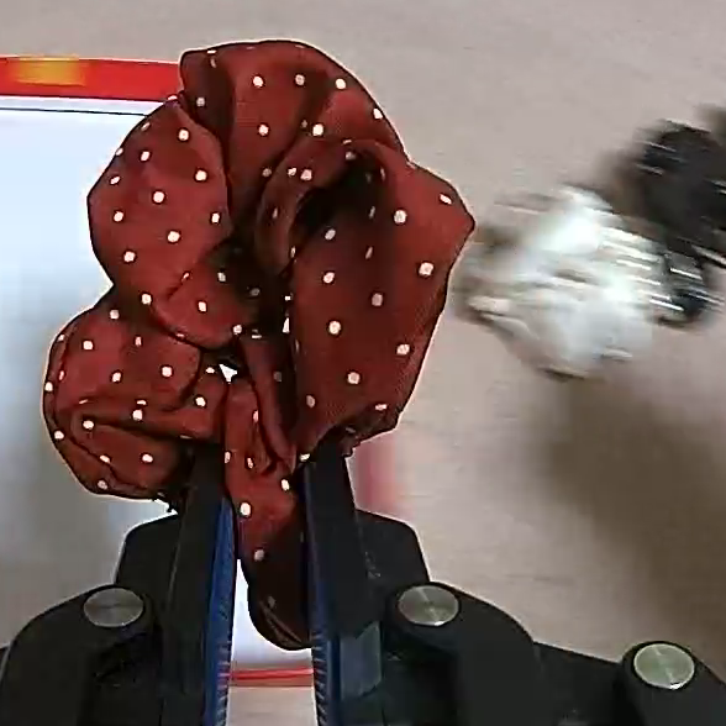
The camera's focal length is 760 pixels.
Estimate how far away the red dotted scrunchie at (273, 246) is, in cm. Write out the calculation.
Physical span ≈ 6.9 cm
Opposite edges: (165, 496), (343, 70)
Apparent span = √((343 - 165)² + (496 - 70)²) = 462 px
Depth = focal length × physical span / apparent span = 760 × 6.9 / 462 = 11.4 cm
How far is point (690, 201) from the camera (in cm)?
30.4
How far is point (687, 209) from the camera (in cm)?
30.6
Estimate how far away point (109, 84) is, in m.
0.343
